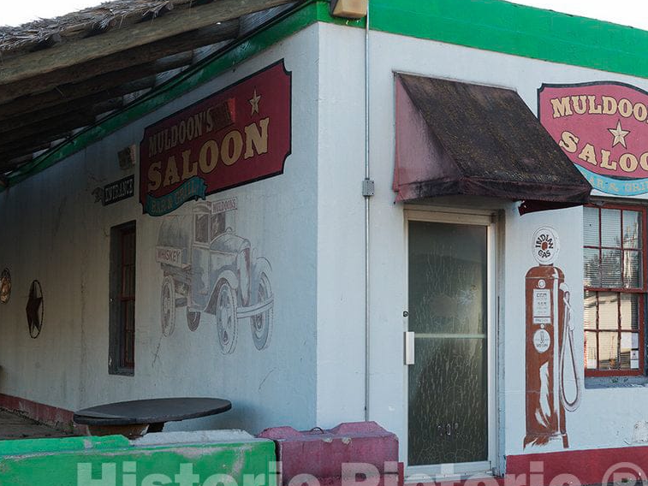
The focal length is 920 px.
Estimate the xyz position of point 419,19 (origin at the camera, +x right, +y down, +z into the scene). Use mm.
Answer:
(811, -1910, 7874)

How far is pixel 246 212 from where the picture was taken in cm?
844

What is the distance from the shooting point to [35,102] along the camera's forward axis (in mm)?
9132

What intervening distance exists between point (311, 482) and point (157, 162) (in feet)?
16.3

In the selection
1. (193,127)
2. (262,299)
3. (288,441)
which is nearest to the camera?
(288,441)

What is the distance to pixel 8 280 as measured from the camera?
15862 mm

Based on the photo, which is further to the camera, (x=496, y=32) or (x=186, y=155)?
(x=186, y=155)

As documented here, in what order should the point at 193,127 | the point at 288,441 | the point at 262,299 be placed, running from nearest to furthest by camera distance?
the point at 288,441, the point at 262,299, the point at 193,127

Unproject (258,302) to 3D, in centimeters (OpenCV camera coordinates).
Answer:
(-57, 52, 807)

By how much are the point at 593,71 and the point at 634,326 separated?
254 cm

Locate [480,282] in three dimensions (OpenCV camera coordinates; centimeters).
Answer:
(140, 36, 819)

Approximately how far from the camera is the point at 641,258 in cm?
910

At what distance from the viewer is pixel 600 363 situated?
8822 millimetres

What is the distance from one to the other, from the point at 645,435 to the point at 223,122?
5.04 metres

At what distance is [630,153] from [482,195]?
2.76 metres

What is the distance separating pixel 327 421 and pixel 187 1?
3467mm

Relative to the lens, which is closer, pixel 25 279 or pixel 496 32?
pixel 496 32

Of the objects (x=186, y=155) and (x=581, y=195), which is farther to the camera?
(x=186, y=155)

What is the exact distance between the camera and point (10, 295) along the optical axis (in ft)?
51.5

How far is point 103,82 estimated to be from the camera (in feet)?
30.0

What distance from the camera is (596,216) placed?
888cm

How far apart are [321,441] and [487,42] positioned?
12.8 ft

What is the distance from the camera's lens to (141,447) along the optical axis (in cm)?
610
